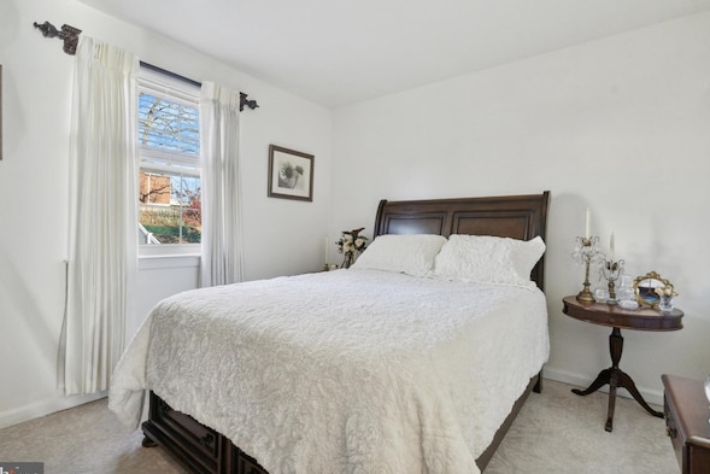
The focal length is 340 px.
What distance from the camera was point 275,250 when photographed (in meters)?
3.60

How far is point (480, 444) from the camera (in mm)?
1282

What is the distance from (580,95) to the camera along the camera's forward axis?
2.71 metres

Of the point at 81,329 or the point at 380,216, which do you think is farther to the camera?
the point at 380,216

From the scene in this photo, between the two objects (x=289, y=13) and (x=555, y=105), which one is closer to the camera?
(x=289, y=13)

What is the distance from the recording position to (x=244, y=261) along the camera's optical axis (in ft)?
10.6

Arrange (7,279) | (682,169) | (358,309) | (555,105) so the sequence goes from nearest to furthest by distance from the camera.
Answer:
1. (358,309)
2. (7,279)
3. (682,169)
4. (555,105)

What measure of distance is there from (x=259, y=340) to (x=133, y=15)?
251 centimetres

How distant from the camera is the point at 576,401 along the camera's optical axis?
8.07 ft

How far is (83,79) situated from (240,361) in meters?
2.19

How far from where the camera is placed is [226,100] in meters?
3.00

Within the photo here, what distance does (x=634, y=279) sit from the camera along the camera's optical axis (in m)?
2.43

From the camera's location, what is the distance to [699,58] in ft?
7.61

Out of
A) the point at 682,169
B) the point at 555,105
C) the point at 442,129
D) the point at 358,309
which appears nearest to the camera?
the point at 358,309

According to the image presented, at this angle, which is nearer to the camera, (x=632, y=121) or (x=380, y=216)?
(x=632, y=121)

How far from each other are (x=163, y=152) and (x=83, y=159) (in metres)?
0.62

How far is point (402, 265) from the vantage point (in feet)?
9.49

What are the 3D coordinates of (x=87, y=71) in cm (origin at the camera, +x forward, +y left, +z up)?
(220, 176, 109)

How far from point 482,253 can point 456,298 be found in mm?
811

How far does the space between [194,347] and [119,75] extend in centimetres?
206

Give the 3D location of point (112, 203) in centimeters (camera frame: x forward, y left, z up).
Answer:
(232, 167, 23)

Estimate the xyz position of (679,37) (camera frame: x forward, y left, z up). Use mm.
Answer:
(2370, -2192, 1348)

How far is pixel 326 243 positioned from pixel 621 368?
9.73 ft
